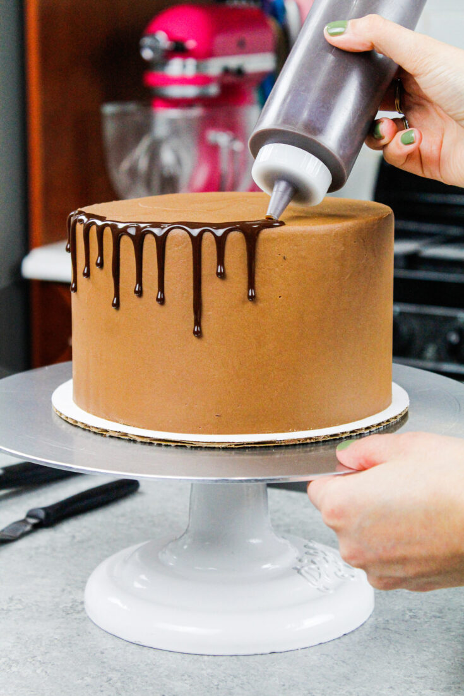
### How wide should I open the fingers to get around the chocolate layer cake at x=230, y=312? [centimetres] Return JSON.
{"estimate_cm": 19.4}

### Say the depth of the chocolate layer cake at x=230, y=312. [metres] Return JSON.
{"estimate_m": 0.825}

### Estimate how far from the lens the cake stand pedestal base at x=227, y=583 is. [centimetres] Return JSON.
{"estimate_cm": 88.6}

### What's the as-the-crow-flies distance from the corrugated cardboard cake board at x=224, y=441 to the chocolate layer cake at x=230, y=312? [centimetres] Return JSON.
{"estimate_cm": 7.8}

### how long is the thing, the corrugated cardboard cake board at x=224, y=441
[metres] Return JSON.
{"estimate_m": 0.217}

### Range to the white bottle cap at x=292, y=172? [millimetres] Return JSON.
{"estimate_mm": 825}

